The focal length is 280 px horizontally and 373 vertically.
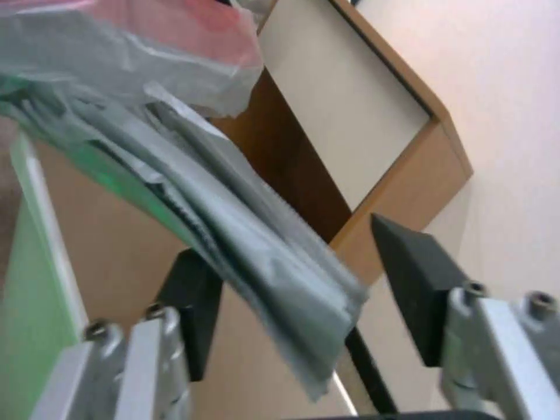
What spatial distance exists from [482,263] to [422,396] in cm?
26.4

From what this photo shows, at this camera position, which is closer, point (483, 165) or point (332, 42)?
point (332, 42)

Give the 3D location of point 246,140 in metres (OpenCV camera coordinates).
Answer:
(-0.091, -0.146, 0.775)

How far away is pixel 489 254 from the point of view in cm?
58.7

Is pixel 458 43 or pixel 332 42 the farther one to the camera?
pixel 458 43

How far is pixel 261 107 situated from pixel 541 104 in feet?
1.950

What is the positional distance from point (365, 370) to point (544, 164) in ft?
1.685

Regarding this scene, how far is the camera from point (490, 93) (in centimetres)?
60.9

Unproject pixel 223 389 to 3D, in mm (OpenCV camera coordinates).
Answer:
(-49, 114, 242)

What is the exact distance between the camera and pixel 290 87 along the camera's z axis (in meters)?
0.537

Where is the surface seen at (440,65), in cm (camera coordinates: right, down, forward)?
(38.7, -26.6, 67.7)

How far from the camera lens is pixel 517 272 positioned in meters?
0.556

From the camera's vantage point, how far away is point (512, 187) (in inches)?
22.54

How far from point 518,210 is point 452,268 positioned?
634 millimetres

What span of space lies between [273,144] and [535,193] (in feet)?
2.000

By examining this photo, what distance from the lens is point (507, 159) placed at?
22.85 inches

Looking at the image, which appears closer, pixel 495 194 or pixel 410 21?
pixel 495 194

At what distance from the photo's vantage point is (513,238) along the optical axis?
0.565m

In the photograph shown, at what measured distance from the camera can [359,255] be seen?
53.5cm

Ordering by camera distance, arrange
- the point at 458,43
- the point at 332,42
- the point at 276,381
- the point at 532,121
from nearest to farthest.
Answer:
the point at 276,381, the point at 332,42, the point at 532,121, the point at 458,43

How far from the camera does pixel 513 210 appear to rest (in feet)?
1.866

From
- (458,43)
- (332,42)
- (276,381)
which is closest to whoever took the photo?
(276,381)

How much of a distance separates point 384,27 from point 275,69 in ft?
1.303
